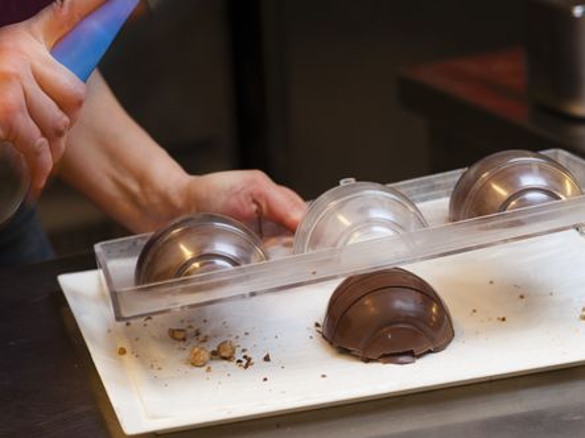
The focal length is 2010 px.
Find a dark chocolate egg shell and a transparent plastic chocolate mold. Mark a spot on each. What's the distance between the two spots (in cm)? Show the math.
Dark chocolate egg shell: at (387, 317), depth ≈ 105.2 cm
Transparent plastic chocolate mold: at (369, 252), depth ≈ 104.1 cm
Difference across the image ≈ 3.5 cm
Depth difference = 105.2 − 104.1 = 1.1 cm
Distance = √(difference across the image² + depth difference²) = √(3.5² + 1.1²) = 3.7 cm
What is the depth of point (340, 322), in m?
1.064
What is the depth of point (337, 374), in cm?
104.7
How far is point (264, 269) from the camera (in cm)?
103.7
